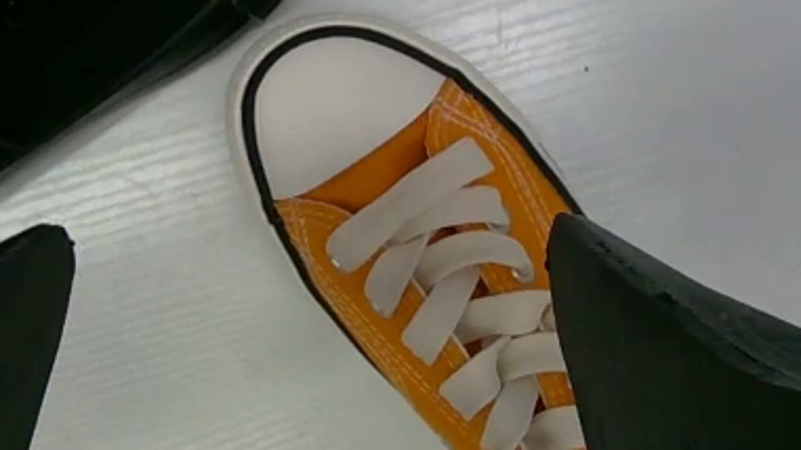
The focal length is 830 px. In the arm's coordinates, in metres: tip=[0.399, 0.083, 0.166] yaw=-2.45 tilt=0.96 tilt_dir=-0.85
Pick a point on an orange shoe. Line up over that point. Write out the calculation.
Orange shoe: at (408, 194)
Spot straight below the gripper: (335, 225)
Gap right in the image ≈ 0.021 m
Gap up in the image ≈ 0.008 m
Image right, in the arm's axes = (cos(yaw), sin(yaw)) = (cos(-2.45), sin(-2.45)) = (-0.770, -0.638)
Image up, in the arm's axes = (-sin(yaw), cos(yaw)) = (0.638, -0.770)
Move = gap right · image right + gap up · image up = 0.021 · (-0.770, -0.638) + 0.008 · (0.638, -0.770) = (-0.011, -0.020) m
New position = tip + move = (0.399, 0.083) + (-0.011, -0.020) = (0.388, 0.063) m
Length of the move = √((-0.011)² + (-0.020)²) = 0.023 m
Already lined up (within 0.02 m)? 0.023 ≥ 0.02, so no
